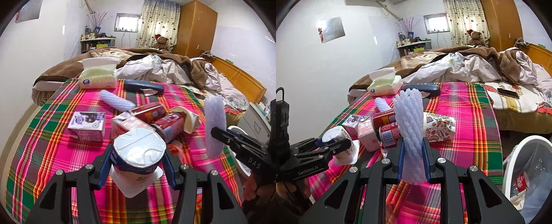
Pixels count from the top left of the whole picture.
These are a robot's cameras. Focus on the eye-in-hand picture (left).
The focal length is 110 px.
Please work out how wide the white yogurt cup at (138, 151) is. In millimetres, please. Answer in a sentence. The white yogurt cup at (138, 151) measures 45 millimeters across.
For my depth test, please say which of the purple carton at (87, 125) and the tissue pack at (98, 75) is the farther object. Answer in a sentence. Given the purple carton at (87, 125) and the tissue pack at (98, 75), the farther one from the lens is the tissue pack.
Estimate the camera's range to the dark blue case at (144, 85). In millimetres, please. Answer in a sentence. Seen from the camera, the dark blue case at (144, 85) lies at a depth of 358 millimeters.
